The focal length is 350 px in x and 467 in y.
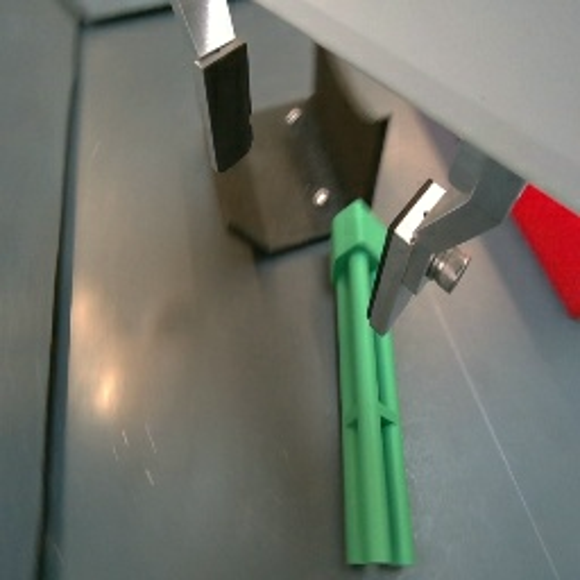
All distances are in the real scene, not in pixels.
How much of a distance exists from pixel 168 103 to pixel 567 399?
14.13 inches

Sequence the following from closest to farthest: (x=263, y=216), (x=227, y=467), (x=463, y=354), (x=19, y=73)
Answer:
(x=227, y=467) < (x=463, y=354) < (x=263, y=216) < (x=19, y=73)

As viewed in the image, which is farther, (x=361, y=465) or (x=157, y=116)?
(x=157, y=116)

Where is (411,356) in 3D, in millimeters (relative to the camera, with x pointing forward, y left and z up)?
(225, -81, -32)

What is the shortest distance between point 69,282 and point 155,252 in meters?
0.062

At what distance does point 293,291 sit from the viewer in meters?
0.247

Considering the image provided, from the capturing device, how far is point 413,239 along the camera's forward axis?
0.105 meters

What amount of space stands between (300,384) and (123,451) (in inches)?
4.24

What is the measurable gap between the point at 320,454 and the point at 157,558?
3.74 inches

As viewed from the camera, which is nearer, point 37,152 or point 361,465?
point 361,465

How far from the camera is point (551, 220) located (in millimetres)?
237

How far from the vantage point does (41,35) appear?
0.342 meters

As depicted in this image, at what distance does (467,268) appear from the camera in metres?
0.252

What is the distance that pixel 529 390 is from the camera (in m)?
0.214

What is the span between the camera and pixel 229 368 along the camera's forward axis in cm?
22.4

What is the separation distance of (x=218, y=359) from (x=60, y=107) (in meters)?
0.242

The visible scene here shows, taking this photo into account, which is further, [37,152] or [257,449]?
[37,152]

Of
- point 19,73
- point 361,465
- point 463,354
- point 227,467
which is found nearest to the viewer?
point 361,465

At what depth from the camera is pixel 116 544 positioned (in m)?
0.184

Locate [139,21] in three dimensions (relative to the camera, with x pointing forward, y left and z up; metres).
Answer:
(0.400, 0.165, 0.230)

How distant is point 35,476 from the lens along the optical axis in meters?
0.188

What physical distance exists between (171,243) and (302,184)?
10.7 centimetres

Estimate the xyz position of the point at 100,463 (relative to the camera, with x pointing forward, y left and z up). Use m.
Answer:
(0.201, 0.105, -0.075)
